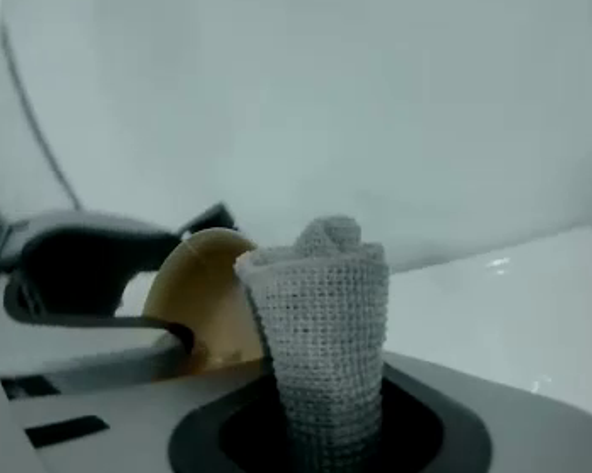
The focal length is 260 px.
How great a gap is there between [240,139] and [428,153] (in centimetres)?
21.0

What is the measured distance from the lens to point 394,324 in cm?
25.1

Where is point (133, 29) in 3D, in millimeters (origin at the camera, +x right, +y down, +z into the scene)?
(-223, -256, 251)

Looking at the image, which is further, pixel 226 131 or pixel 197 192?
pixel 197 192

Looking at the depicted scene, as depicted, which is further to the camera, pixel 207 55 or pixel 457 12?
pixel 207 55

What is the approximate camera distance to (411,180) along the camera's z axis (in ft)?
0.775

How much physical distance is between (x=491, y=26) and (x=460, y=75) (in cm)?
5.0

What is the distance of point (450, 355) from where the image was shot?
196 mm

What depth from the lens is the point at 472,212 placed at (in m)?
0.227

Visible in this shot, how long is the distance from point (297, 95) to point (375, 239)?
0.602 ft

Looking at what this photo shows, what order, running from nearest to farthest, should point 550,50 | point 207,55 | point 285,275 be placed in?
point 285,275 → point 550,50 → point 207,55

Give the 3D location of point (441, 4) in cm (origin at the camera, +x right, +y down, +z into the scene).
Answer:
(10.9, -18.7, 13.5)

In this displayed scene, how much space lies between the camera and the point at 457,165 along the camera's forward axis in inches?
8.16

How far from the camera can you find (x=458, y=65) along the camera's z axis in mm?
158

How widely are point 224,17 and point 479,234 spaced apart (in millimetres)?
360

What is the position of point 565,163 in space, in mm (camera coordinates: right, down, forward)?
(253, -66, 155)

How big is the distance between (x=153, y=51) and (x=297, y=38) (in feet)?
0.644

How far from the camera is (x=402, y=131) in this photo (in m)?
0.212

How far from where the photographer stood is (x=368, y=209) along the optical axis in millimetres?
275

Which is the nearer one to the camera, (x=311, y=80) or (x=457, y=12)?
(x=457, y=12)

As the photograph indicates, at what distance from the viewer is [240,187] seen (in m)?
0.330

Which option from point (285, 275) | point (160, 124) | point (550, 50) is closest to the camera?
point (285, 275)

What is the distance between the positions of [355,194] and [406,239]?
0.081 m
